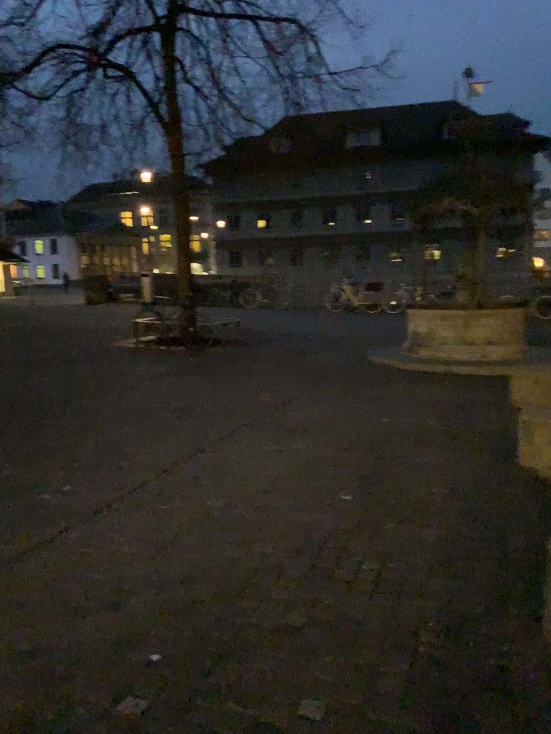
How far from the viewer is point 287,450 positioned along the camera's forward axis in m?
4.62

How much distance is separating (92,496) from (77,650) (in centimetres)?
156

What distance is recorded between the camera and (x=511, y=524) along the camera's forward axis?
322 centimetres

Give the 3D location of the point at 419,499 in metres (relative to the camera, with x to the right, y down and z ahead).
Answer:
(0.86, 0.84, 3.59)

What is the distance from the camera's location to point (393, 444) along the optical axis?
15.5 feet

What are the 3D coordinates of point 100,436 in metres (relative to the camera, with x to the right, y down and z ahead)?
(-1.42, 0.63, 4.90)

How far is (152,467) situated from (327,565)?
178 cm

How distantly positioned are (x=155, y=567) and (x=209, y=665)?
0.76m

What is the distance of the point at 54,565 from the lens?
2.75 meters

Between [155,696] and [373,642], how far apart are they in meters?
0.79

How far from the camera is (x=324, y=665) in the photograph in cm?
205

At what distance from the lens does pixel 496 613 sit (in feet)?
7.73

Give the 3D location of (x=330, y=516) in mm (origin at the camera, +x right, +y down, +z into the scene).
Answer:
(310, 876, 3350)

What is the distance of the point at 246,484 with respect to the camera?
3.86 m

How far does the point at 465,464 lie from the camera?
422 cm

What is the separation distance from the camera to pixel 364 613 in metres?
2.36

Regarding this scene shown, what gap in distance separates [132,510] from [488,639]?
78.7 inches
